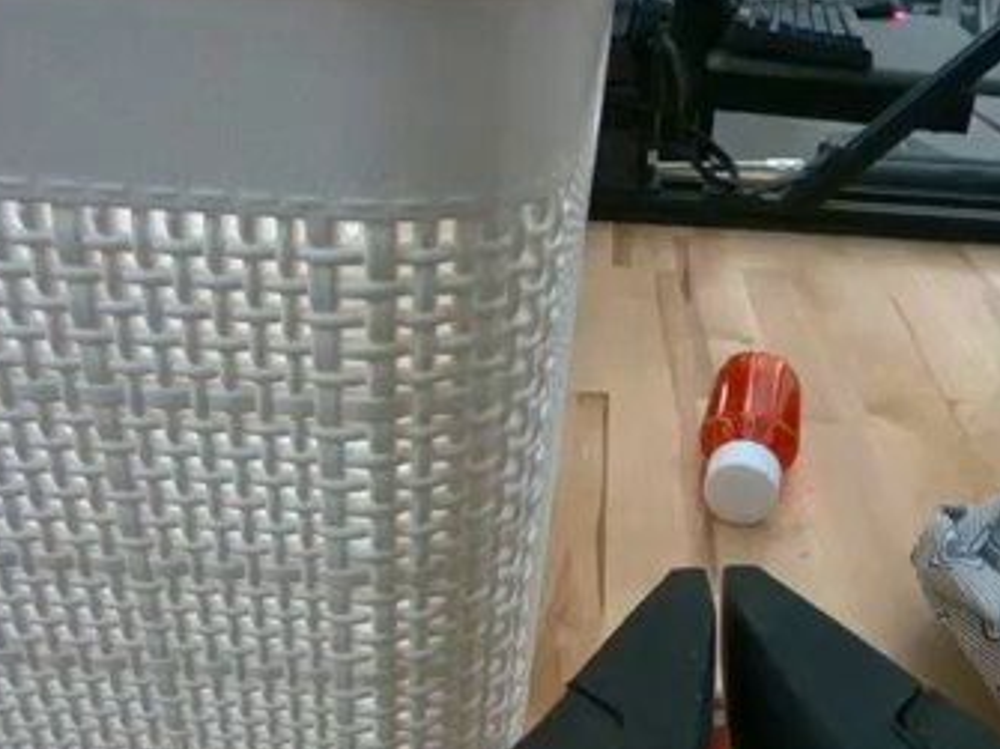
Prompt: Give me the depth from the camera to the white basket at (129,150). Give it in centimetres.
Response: 10.3 cm

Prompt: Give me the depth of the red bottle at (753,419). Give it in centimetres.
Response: 40.8 cm

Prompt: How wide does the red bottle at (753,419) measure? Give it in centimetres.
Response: 4.1 cm

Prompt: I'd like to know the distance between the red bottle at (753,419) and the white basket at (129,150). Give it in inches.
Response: 12.7 in

